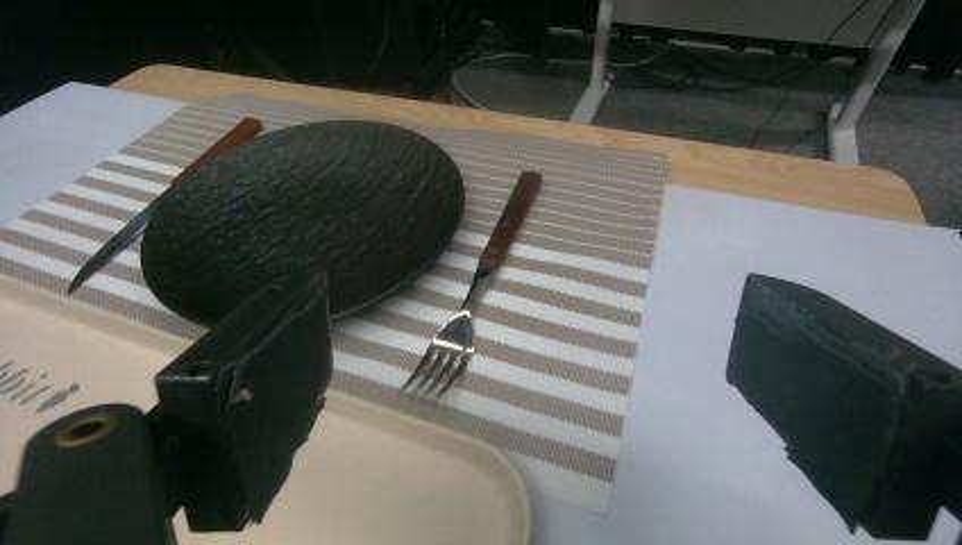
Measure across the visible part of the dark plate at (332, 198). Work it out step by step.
Real span ≈ 20.5 cm
Edge pixels: (149, 225), (462, 214)
Span in the image = √((462 - 149)² + (225 - 214)²) = 313 px
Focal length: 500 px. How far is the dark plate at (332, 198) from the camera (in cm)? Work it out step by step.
Depth = focal length · real span / span in the image = 500 · 20.5 / 313 = 32.7 cm
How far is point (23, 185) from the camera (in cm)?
39.9
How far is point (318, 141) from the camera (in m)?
0.388
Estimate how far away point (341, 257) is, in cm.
31.2
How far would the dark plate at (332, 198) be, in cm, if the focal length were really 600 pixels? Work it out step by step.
Depth = focal length · real span / span in the image = 600 · 20.5 / 313 = 39.3 cm
